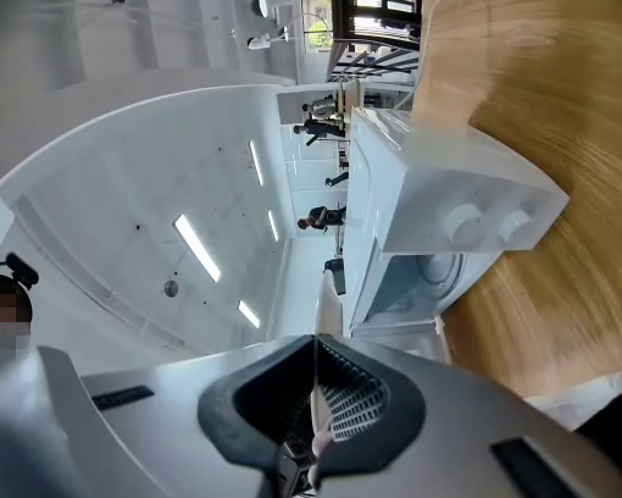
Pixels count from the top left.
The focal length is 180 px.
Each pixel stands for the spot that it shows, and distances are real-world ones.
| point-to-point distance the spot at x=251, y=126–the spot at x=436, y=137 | 5816 millimetres |
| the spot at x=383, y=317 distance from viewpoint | 442 millimetres |
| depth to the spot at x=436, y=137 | 156 millimetres |
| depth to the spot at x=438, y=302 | 358 millimetres |
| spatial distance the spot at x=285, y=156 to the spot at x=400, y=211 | 5719 millimetres |
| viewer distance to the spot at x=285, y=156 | 5111 millimetres |
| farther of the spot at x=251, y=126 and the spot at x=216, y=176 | The spot at x=251, y=126 |
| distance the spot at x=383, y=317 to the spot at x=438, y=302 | 144 millimetres |
